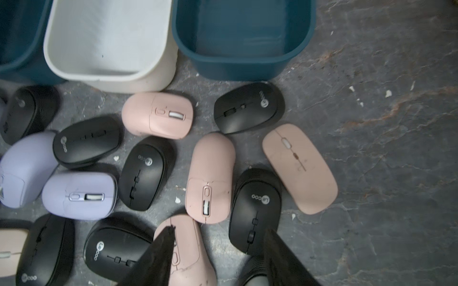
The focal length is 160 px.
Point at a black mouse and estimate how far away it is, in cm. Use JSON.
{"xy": [255, 211], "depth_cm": 18.9}
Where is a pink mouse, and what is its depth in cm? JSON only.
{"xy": [188, 255], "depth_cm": 18.7}
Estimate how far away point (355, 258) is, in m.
0.20
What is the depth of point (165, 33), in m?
0.19
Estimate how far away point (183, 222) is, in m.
0.20
